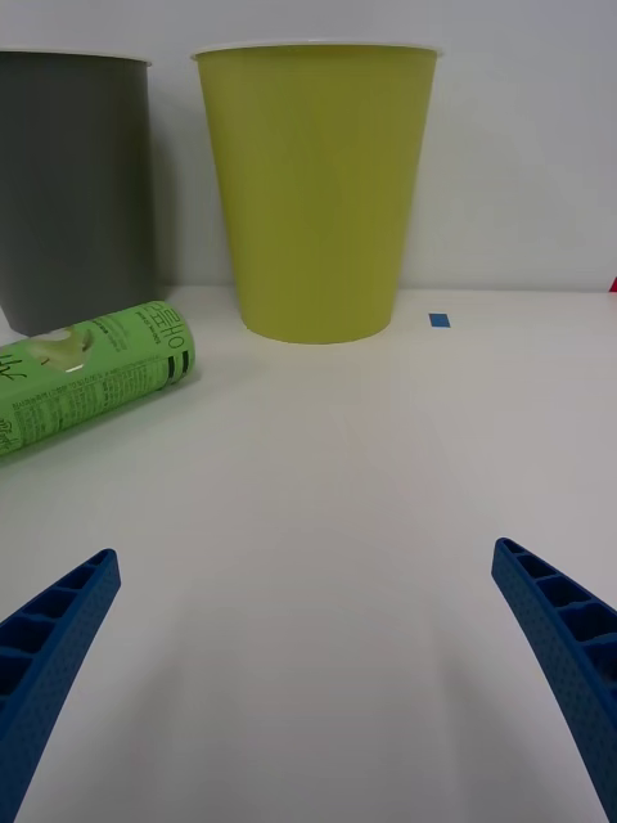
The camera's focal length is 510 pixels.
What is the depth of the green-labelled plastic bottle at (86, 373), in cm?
34.4
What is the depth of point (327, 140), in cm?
37.1
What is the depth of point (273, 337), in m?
0.480
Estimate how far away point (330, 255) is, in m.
0.424
